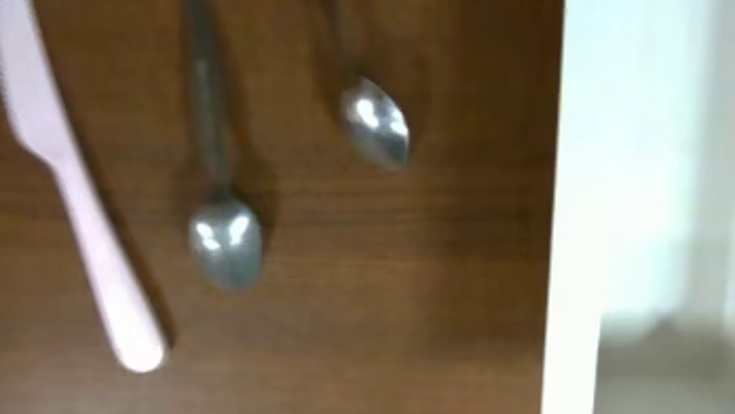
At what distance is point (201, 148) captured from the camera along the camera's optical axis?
0.28 metres

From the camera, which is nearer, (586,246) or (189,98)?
(586,246)

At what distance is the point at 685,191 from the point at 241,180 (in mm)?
177

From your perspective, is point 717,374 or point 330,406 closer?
point 717,374

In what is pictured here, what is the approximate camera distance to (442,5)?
26.6cm

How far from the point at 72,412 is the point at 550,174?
23.4 centimetres

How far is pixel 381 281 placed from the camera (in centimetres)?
28.3

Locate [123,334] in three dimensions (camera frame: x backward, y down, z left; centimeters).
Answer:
(-29.7, 5.5, 10.5)

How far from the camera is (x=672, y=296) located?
0.878 feet

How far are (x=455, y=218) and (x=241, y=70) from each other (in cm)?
10.3

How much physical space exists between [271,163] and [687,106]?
0.16 meters

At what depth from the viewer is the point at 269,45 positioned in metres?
0.28

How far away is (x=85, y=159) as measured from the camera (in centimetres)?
29.2

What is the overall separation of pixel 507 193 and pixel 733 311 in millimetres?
101

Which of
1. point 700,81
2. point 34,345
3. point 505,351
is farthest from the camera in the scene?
point 34,345

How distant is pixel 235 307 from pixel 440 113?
0.12 metres

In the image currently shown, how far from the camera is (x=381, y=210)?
11.00 inches

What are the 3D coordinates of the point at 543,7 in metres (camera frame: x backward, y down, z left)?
(-0.261, -0.075, -0.067)

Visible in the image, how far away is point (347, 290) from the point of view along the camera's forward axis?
286 mm

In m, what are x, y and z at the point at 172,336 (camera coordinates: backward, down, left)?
(-0.298, 0.057, 0.084)

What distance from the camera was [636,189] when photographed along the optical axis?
0.27 meters

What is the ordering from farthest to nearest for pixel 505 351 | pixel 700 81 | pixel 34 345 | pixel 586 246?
pixel 34 345
pixel 505 351
pixel 700 81
pixel 586 246
